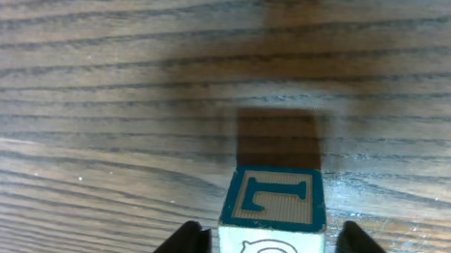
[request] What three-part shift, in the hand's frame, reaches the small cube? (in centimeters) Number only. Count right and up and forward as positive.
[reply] [+0.4, +1.1, -0.2]
